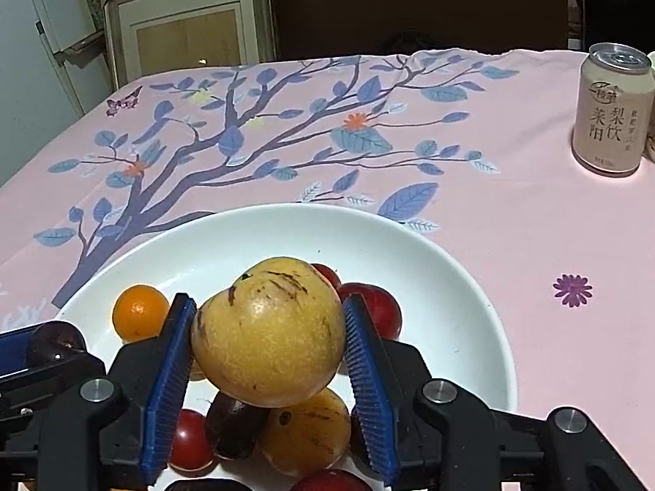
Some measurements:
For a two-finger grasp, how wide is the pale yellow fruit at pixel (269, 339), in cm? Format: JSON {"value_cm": 3.9}
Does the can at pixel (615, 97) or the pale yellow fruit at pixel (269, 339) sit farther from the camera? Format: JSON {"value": "can"}
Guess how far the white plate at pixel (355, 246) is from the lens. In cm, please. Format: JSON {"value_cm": 26.5}
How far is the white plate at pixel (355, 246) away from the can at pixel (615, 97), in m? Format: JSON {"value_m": 0.221}
